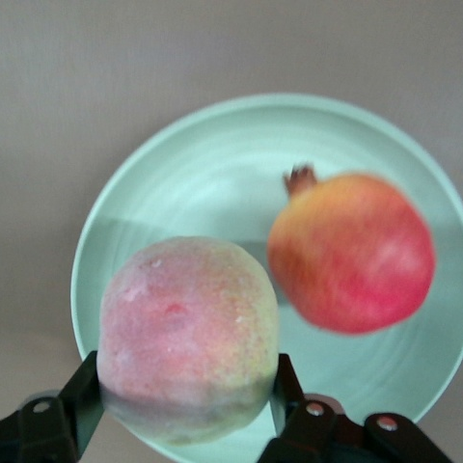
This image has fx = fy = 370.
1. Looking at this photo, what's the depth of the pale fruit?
0.114 m.
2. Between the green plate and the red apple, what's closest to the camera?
The red apple.
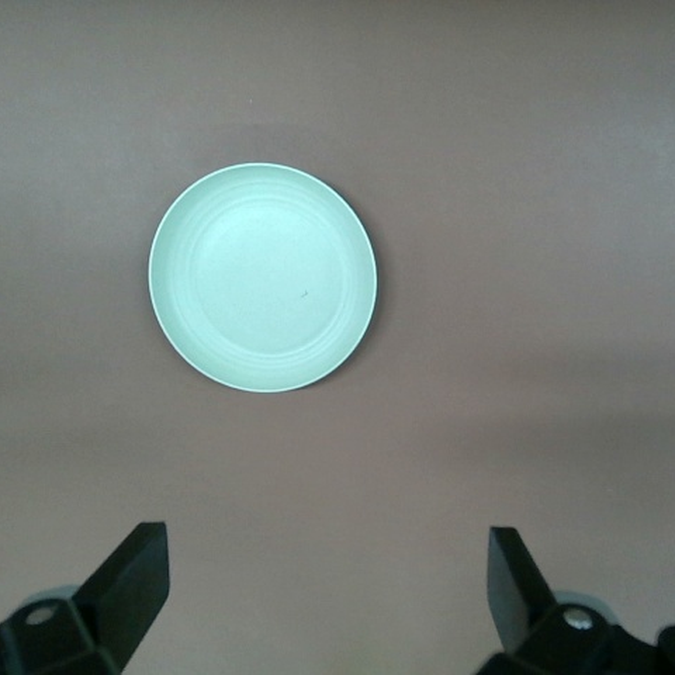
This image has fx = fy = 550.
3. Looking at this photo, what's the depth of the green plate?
0.555 m.
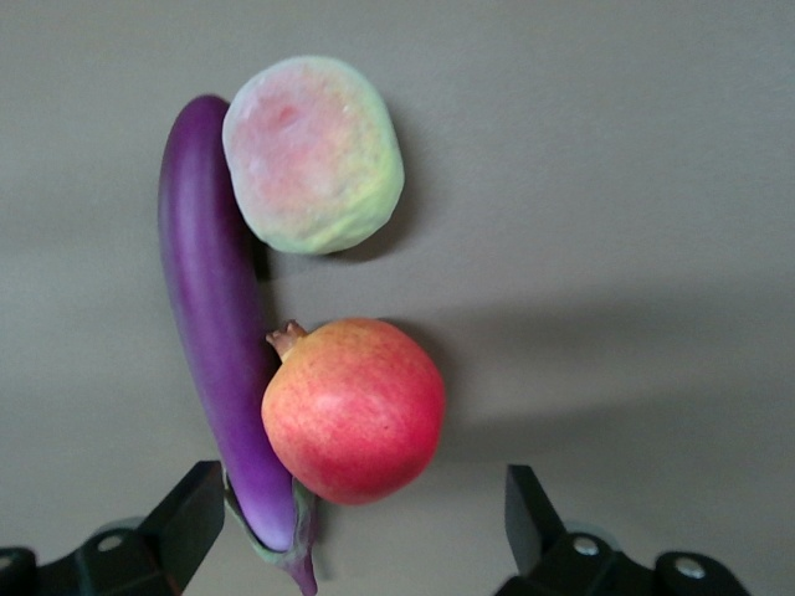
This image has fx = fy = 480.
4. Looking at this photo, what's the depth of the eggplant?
0.216 m.
